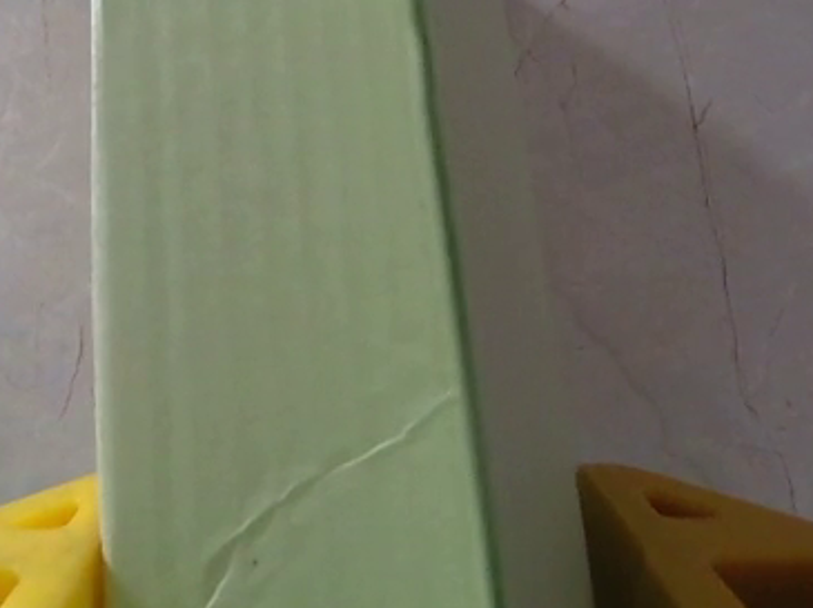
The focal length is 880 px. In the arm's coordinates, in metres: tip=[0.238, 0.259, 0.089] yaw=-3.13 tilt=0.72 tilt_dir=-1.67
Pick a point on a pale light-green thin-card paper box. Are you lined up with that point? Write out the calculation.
Pale light-green thin-card paper box: at (344, 537)
Where the gripper would land if it went straight down: (364, 520)
Offset right in the image ≈ -0.004 m
Offset up in the image ≈ 0.002 m
Image right, in the arm's axes = (cos(yaw), sin(yaw)) = (cos(-3.13), sin(-3.13)) = (-1.000, -0.012)
Image up, in the arm's axes = (-sin(yaw), cos(yaw)) = (0.012, -1.000)
Move = offset right × image right + offset up × image up = -0.004 × (-1.000, -0.012) + 0.002 × (0.012, -1.000) = (0.004, -0.002) m
Target = tip + move = (0.238, 0.259) + (0.004, -0.002) = (0.242, 0.257) m
Distance to move = √(0.004² + (-0.002)²) = 0.004 m
Lined up (within 0.02 m)? 0.004 < 0.02, so yes
